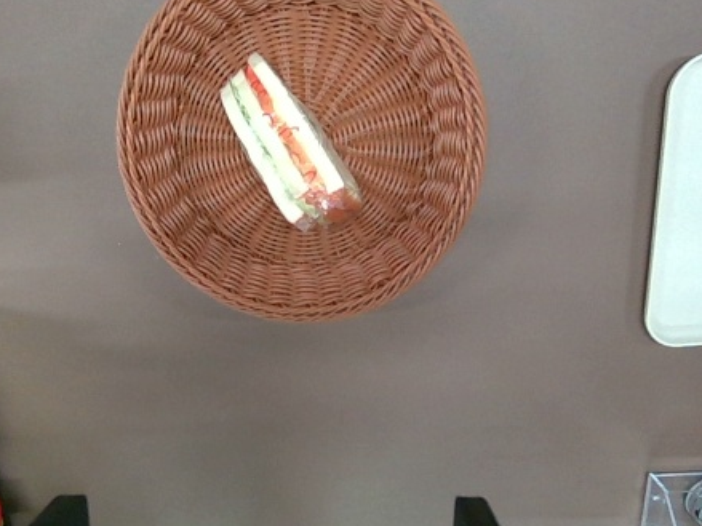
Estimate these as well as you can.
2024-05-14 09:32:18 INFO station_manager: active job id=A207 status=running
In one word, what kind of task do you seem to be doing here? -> Packing
I need the actual distance from the sandwich at column 287, row 147 to the round reddish-brown wicker basket at column 175, row 219, not the on-screen one. -> 13.7 centimeters
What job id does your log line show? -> The job id in the log is A207.
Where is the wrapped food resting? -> In the wicker basket.
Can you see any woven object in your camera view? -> Yes, there is one.
